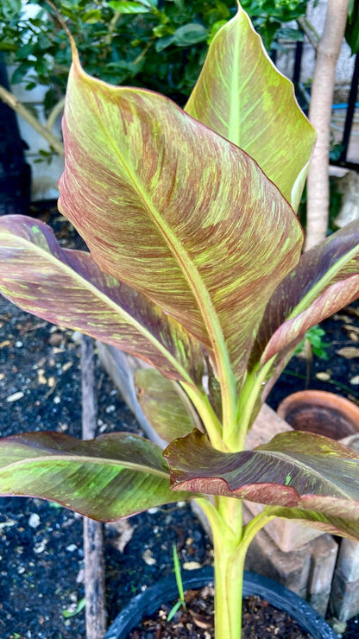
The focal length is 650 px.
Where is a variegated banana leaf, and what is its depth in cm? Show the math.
Pixel: (176, 213)
Edges: (70, 73), (259, 322)
Apparent span = √((259 − 70)² + (322 − 73)²) = 313 px
Actual span ≈ 37.0 cm
Distance from the camera = focal length × actual span / apparent span = 650 × 37.0 / 313 = 76.8 cm
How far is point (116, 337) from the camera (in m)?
1.093
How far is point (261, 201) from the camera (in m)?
0.765
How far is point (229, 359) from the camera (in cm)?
102.4
